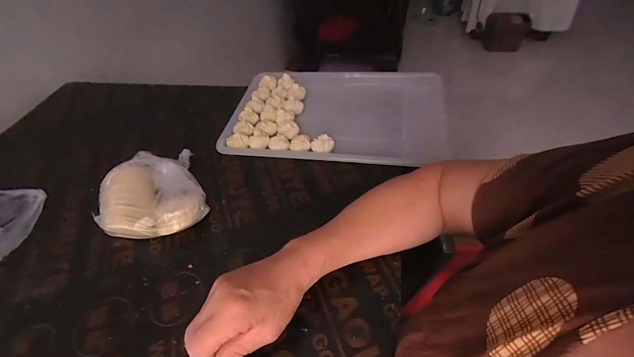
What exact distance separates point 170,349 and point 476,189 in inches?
13.95

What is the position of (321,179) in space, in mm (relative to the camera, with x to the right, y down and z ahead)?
(7, 1, 450)

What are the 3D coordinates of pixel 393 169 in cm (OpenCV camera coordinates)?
(11.0, -1.2, 43.5)

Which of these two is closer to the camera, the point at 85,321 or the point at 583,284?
the point at 583,284

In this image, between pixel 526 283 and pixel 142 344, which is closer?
pixel 526 283

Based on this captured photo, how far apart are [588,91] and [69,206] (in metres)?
2.13

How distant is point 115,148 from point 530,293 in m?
0.61

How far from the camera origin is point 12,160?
514mm

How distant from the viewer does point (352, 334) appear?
31.3 cm

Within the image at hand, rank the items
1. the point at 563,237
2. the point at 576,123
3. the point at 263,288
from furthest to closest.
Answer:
the point at 576,123 > the point at 263,288 > the point at 563,237

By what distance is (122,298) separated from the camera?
36.0 cm

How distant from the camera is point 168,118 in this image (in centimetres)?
56.5

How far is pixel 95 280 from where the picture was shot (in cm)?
37.7

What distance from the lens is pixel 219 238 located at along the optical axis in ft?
1.33

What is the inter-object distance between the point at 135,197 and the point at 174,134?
0.598ft

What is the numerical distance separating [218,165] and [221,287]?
0.26 meters

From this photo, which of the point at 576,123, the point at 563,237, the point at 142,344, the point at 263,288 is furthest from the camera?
the point at 576,123

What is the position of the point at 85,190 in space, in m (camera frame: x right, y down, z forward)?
(-0.365, 0.018, 0.475)

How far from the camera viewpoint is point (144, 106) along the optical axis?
22.56 inches

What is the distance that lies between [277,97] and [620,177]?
1.547ft

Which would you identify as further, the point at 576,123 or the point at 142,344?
the point at 576,123

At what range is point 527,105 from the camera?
1572 mm

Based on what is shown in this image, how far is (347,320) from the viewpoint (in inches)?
12.69
